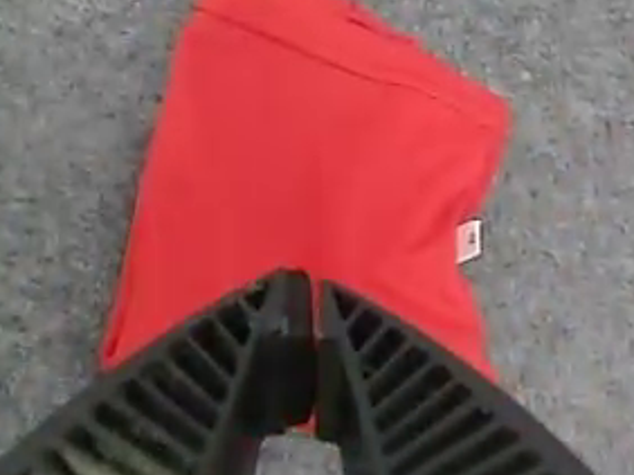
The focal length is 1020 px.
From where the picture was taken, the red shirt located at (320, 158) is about 40.3 centimeters away.
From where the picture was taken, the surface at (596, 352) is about 46.3 centimeters away.
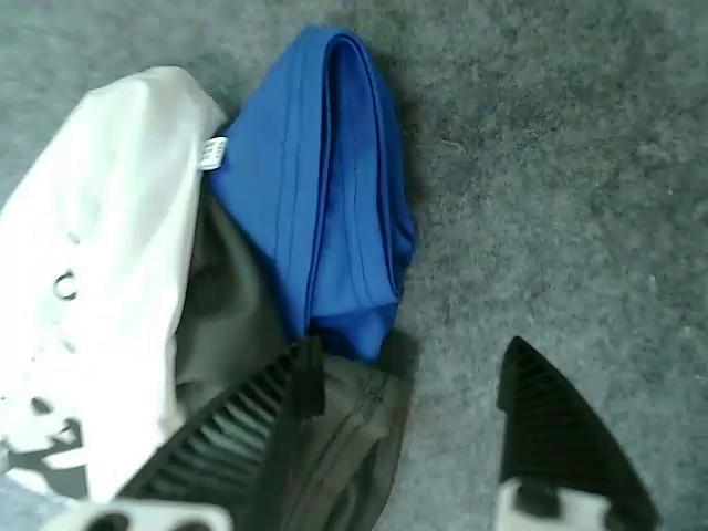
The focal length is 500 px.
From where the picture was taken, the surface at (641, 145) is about 20.8 centimeters away.
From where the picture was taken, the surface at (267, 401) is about 10.4 centimeters away.
